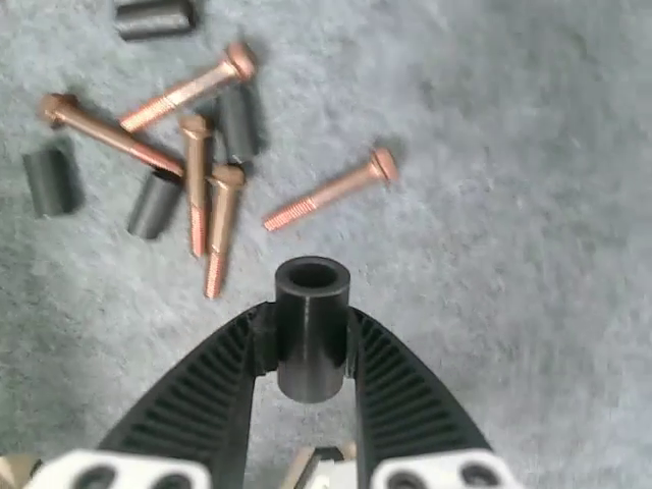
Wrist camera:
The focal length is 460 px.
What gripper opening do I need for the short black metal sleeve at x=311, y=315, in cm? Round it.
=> 2cm
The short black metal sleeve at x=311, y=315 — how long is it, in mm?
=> 41mm
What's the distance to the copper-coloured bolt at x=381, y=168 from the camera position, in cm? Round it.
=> 23cm
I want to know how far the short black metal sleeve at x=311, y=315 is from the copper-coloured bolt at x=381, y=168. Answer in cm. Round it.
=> 13cm
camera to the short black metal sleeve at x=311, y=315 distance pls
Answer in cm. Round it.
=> 12cm
